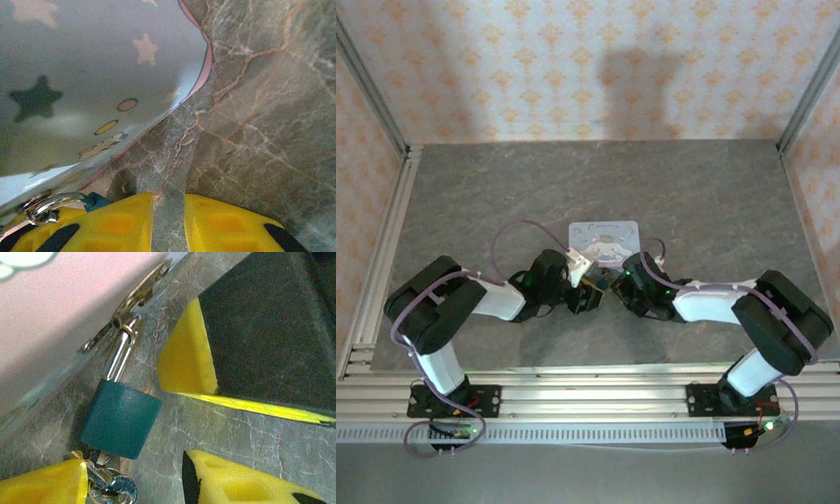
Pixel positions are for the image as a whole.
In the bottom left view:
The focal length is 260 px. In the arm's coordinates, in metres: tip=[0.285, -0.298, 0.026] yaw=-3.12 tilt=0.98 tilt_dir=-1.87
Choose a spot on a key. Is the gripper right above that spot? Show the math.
Key: at (112, 491)
Going straight down, the gripper lands at: (126, 466)
Gap right in the picture ≈ -0.005 m
Gap up in the picture ≈ -0.008 m
Picture right, in the arm's axes = (cos(yaw), sin(yaw)) = (cos(-3.12), sin(-3.12)) = (-1.000, -0.022)
Picture up, in the arm's axes = (-sin(yaw), cos(yaw)) = (0.022, -1.000)
Move = gap right · picture right + gap up · picture up = -0.005 · (-1.000, -0.022) + (-0.008) · (0.022, -1.000) = (0.005, 0.008) m
Goal = tip + move = (0.285, -0.298) + (0.005, 0.008) = (0.290, -0.290) m
Distance to move = √(0.005² + 0.008²) = 0.009 m
Lined up (within 0.02 m)? 0.009 < 0.02, so yes
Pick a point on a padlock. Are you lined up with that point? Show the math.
Padlock: at (120, 417)
Going straight down, the gripper lands at: (126, 466)
Gap right in the picture ≈ -0.007 m
Gap up in the picture ≈ 0.016 m
Picture right, in the arm's axes = (cos(yaw), sin(yaw)) = (cos(-3.12), sin(-3.12)) = (-1.000, -0.022)
Picture up, in the arm's axes = (-sin(yaw), cos(yaw)) = (0.022, -1.000)
Move = gap right · picture right + gap up · picture up = -0.007 · (-1.000, -0.022) + 0.016 · (0.022, -1.000) = (0.007, -0.016) m
Goal = tip + move = (0.285, -0.298) + (0.007, -0.016) = (0.292, -0.314) m
Distance to move = √(0.007² + (-0.016)²) = 0.017 m
Lined up (within 0.02 m)? 0.017 < 0.02, so yes
